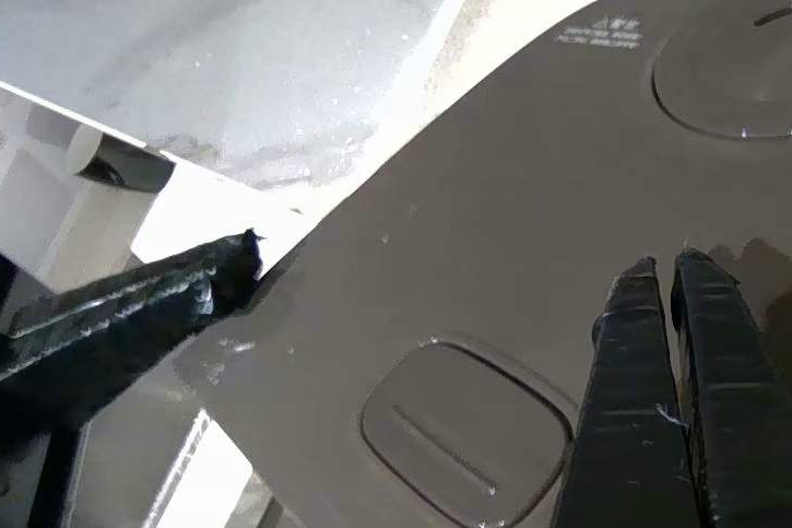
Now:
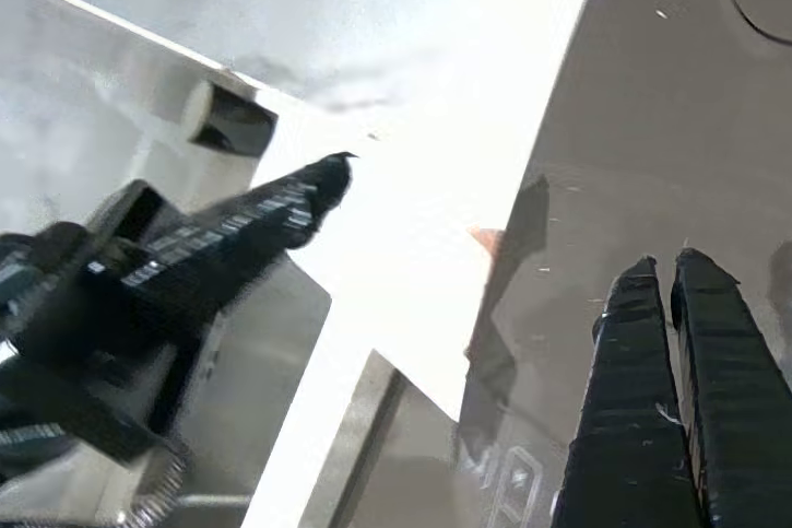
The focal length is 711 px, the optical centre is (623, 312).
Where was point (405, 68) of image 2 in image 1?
[333, 145]
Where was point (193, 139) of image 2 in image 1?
[78, 172]
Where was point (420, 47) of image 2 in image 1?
[348, 125]
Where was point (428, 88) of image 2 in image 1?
[355, 164]
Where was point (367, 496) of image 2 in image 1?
out of view
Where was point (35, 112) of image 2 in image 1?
out of view
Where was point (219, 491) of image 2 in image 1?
out of view
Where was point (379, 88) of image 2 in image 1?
[305, 163]
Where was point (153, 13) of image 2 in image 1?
[76, 92]
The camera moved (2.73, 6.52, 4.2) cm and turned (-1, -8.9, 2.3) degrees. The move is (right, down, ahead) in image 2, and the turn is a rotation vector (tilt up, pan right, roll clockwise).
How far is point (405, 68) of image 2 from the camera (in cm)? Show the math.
In image 1: (333, 145)
Lens distortion: small
Without the rotation = (333, 145) rotated by (1, 8.9, -2.3) degrees = (448, 150)
Shift in y = 150 - 68 = 82 px
Pixels from centre = 150 - 312 = -162 px
Depth = (focal length * move down - pixels from centre * move ahead) / shift = (711 * 6.52 - (-162) * 4.2) / 82 = (4635.72 - (-680.4)) / 82 = 5316.12 / 82 = 64.8 cm
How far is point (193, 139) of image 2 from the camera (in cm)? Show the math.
In image 1: (78, 172)
Lens distortion: small
Without the rotation = (78, 172) rotated by (1, 8.9, -2.3) degrees = (230, 191)
Shift in y = 191 - 139 = 52 px
Pixels from centre = 191 - 312 = -121 px
Depth = (focal length * move down - pixels from centre * move ahead) / shift = (711 * 6.52 - (-121) * 4.2) / 52 = (4635.72 - (-508.2)) / 52 = 5143.92 / 52 = 98.9 cm
